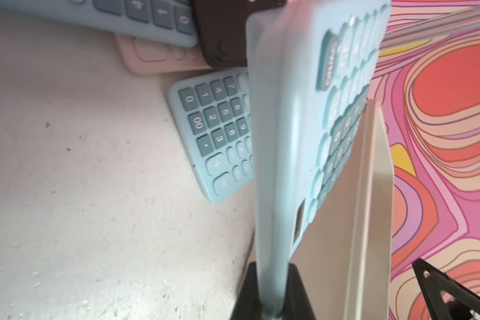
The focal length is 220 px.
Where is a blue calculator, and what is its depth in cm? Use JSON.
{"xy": [207, 100], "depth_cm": 21.0}
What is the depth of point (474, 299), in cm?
21.2
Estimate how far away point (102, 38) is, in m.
0.157
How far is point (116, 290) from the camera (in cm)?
16.2
